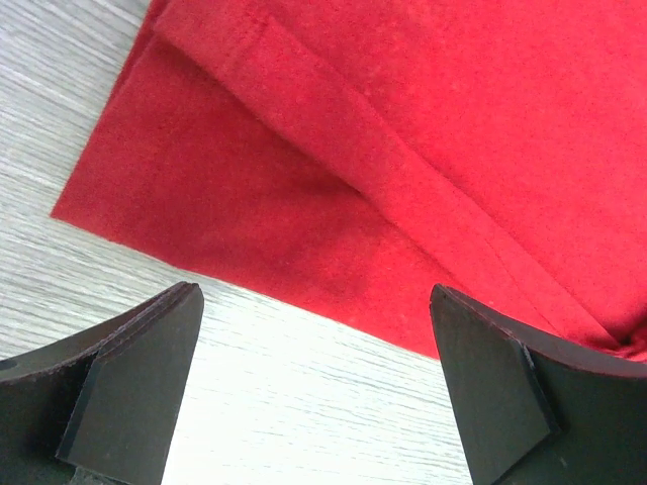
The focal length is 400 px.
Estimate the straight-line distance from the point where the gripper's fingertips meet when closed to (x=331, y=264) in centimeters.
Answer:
4.2

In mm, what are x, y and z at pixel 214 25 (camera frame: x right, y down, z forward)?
(-35, -69, 125)

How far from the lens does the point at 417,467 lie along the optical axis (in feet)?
0.861

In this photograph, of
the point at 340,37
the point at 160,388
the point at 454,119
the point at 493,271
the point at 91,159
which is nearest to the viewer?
the point at 160,388

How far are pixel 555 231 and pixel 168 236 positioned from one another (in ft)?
0.711

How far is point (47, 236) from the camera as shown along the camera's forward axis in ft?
0.486

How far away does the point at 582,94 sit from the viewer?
21.5 centimetres

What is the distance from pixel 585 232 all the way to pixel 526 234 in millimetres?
50

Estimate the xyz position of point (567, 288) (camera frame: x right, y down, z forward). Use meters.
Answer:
(0.159, 0.029, 0.257)

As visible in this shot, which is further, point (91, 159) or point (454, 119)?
point (454, 119)

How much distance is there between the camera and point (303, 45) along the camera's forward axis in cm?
14.5

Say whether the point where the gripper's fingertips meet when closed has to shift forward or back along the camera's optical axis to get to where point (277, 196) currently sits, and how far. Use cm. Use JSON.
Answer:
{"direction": "forward", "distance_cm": 2.2}

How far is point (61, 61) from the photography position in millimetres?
134

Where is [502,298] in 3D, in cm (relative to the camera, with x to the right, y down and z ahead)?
(10.5, 3.2, 23.4)

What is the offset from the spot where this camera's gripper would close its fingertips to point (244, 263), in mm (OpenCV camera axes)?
(-32, -10, 25)

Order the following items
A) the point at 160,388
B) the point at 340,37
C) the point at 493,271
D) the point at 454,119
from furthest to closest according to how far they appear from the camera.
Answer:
the point at 493,271, the point at 454,119, the point at 340,37, the point at 160,388

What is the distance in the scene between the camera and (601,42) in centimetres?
20.9

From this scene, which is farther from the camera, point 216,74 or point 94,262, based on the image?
point 94,262

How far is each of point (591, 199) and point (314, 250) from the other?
0.589 feet

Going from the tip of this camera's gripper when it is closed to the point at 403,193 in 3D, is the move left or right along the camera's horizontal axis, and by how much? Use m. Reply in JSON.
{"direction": "right", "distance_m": 0.038}

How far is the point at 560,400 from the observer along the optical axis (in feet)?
0.230

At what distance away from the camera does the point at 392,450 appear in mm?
249

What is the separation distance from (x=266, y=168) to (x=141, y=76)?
2.20 inches

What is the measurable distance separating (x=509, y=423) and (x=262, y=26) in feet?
0.449

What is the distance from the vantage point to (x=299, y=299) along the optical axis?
18.9 cm

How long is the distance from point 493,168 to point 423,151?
0.149ft

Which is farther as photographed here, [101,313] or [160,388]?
[101,313]
